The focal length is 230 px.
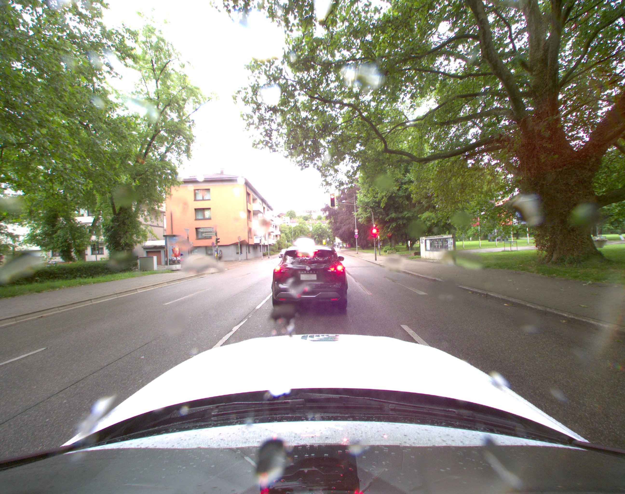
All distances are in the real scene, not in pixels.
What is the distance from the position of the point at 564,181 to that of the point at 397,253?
67.3 feet

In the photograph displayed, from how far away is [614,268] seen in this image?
25.4 ft

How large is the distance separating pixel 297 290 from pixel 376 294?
10.8 feet

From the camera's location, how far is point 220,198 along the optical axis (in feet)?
111

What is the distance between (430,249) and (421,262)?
2.91 metres

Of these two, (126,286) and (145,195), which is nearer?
(126,286)

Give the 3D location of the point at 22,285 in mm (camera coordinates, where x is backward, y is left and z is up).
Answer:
(-11563, 14558, -1930)

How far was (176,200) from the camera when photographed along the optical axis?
33579 mm

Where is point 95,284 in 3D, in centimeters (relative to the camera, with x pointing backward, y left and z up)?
(-1143, 1081, -188)

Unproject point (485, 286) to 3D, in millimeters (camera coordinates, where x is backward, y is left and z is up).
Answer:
(-7609, -5474, -1304)

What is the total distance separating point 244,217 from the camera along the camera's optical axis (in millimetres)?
33966

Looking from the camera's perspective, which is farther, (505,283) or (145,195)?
(145,195)

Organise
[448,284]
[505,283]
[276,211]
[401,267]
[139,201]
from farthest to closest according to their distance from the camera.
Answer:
1. [276,211]
2. [139,201]
3. [401,267]
4. [448,284]
5. [505,283]

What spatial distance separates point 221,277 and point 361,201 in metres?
23.2

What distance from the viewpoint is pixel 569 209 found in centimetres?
875

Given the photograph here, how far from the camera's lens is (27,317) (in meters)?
6.39

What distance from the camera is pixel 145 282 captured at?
12.1 meters

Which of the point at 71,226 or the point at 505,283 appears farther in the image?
the point at 71,226

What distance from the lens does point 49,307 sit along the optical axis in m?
7.09

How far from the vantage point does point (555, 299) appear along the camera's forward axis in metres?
5.58

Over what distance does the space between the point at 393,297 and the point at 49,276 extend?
702 inches

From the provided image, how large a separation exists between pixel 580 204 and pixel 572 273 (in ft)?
10.5

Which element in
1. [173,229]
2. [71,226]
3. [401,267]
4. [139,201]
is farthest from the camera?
[173,229]
